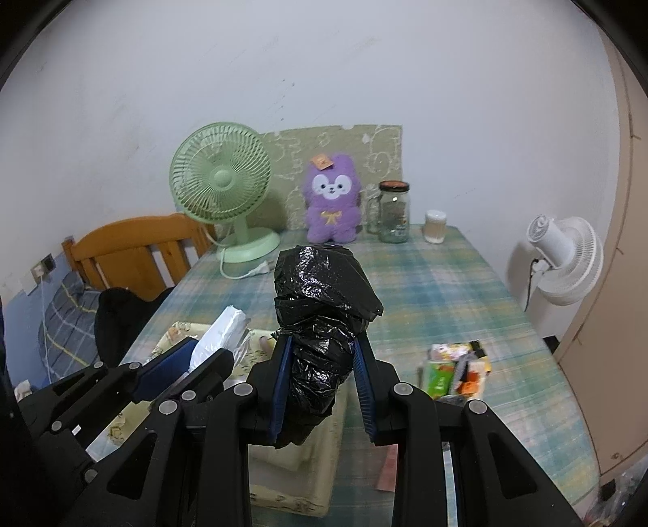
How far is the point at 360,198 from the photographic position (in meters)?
0.64

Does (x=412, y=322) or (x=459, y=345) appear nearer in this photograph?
(x=459, y=345)

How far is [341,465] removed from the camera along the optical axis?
20.3cm

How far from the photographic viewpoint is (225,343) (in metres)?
0.14

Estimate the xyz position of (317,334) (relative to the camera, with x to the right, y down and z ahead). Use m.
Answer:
(-0.002, 0.026, 0.115)

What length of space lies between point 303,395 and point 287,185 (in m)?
0.63

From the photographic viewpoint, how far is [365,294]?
0.12m

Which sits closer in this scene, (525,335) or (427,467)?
(427,467)

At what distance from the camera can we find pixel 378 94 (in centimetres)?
48.9

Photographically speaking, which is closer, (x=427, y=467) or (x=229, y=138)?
(x=427, y=467)

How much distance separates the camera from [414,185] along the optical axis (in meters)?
0.62

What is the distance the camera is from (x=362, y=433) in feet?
0.76

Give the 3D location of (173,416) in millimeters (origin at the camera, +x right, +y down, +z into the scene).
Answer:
(-48, 44, 61)

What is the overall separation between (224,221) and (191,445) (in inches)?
19.74

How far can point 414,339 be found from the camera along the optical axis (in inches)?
13.19

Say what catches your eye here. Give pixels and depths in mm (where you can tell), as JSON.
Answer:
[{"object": "green fan", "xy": [227, 191], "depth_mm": 449}, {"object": "plaid-covered desk", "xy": [446, 292], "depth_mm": 413}, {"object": "small white container", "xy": [435, 227], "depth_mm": 553}, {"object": "purple plush", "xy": [332, 203], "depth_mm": 565}, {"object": "glass jar", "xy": [394, 213]}]

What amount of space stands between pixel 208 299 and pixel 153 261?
534 millimetres

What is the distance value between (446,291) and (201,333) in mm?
398
